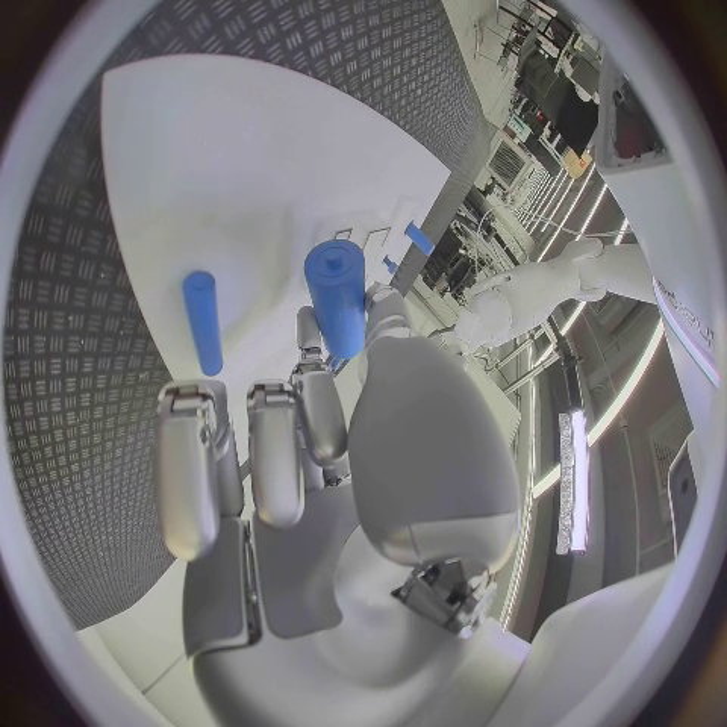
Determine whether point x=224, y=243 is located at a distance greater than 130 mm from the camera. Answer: no
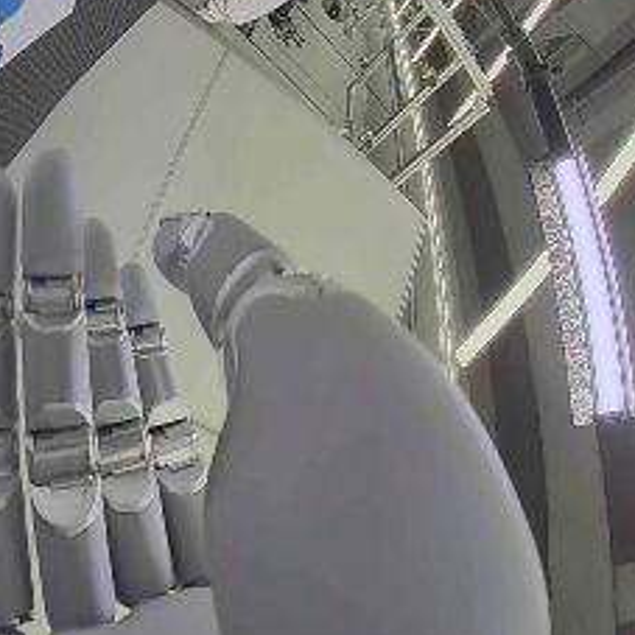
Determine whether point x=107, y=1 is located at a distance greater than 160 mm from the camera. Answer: yes
